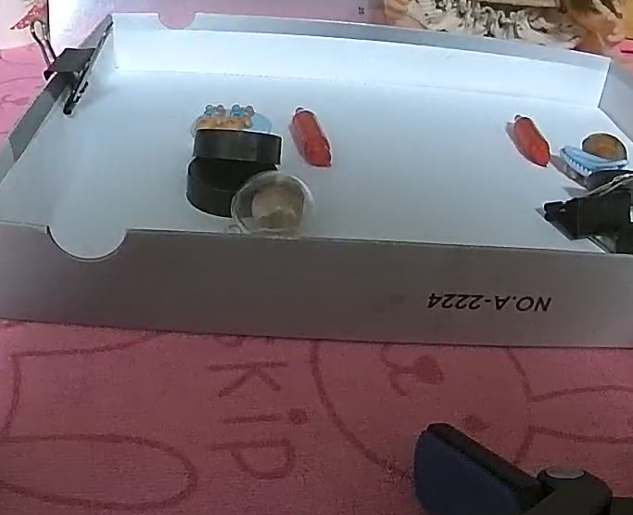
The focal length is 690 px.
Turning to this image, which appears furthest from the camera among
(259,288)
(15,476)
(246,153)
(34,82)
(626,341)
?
(34,82)

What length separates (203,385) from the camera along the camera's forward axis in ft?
0.58

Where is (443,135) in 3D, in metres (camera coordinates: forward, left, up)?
(0.327, -0.062, 0.058)

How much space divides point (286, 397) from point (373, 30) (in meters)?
0.26

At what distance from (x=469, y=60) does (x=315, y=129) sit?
137 mm

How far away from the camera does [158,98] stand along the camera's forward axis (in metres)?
0.33

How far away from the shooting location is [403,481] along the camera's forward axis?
16.1cm

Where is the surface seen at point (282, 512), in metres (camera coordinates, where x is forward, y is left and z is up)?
(0.149, 0.006, -0.057)

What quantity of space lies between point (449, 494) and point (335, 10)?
38.2 cm

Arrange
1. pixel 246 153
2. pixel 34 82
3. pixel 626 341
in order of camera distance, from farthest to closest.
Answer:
pixel 34 82
pixel 246 153
pixel 626 341

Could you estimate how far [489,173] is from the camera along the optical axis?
0.983 ft

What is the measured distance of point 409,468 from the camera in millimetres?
164

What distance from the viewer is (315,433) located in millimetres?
170

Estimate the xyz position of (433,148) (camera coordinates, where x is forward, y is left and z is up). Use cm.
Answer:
(31.3, -5.4, 4.9)

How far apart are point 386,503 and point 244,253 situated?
72 mm

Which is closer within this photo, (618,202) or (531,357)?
(531,357)

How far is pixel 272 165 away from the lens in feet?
0.85

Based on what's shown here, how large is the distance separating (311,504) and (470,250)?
7.8 cm

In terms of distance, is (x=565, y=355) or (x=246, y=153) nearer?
(x=565, y=355)

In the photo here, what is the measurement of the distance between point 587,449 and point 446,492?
0.212 ft

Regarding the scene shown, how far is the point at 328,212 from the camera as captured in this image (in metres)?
0.26

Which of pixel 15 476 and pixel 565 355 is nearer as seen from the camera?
pixel 15 476

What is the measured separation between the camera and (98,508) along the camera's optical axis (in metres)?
0.14
